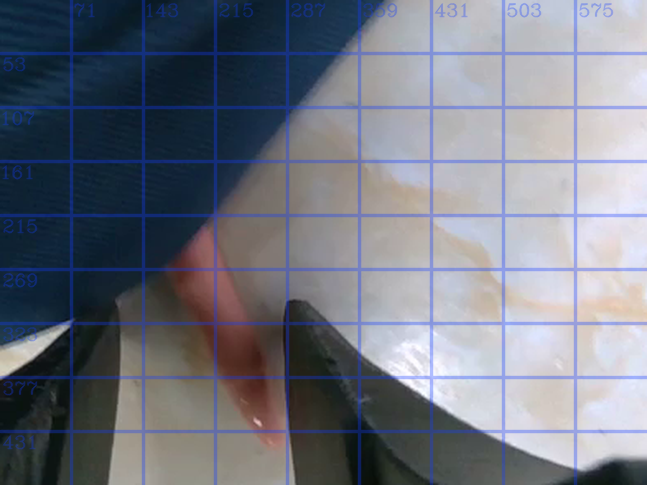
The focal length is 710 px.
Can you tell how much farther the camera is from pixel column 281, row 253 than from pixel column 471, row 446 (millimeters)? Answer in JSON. {"result_mm": 71}
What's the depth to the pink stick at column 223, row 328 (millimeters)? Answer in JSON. {"result_mm": 151}
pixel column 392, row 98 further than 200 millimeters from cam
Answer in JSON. {"result": false}
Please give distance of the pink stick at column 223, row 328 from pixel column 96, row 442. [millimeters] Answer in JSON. {"result_mm": 49}
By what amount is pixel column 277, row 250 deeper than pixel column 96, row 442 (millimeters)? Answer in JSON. {"result_mm": 47}
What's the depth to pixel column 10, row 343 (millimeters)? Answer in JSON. {"result_mm": 131}
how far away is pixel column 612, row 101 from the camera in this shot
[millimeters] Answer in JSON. {"result_mm": 159}
